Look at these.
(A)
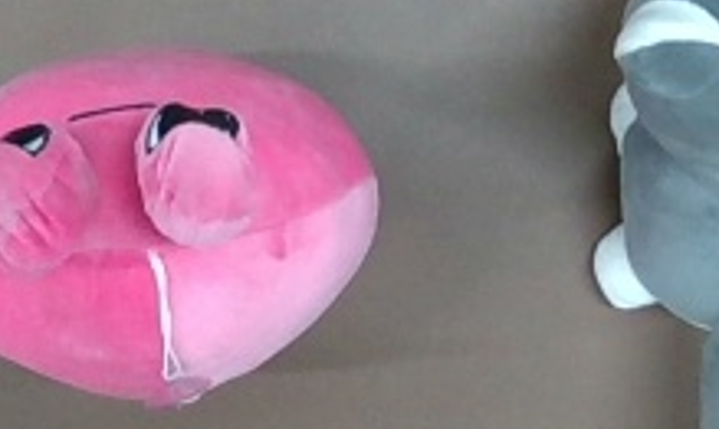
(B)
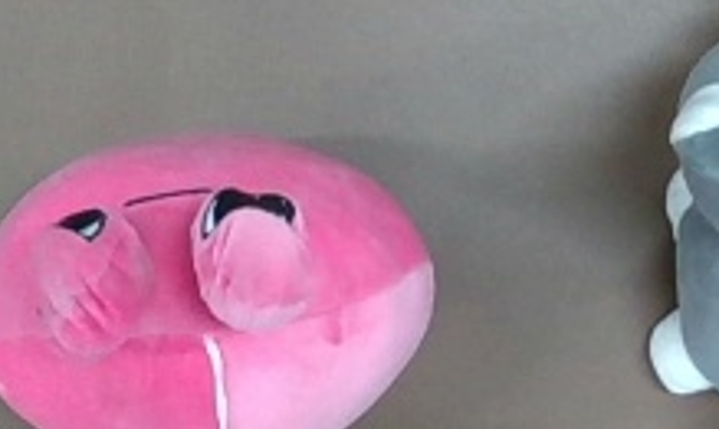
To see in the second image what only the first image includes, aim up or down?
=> down
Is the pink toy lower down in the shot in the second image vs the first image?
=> yes
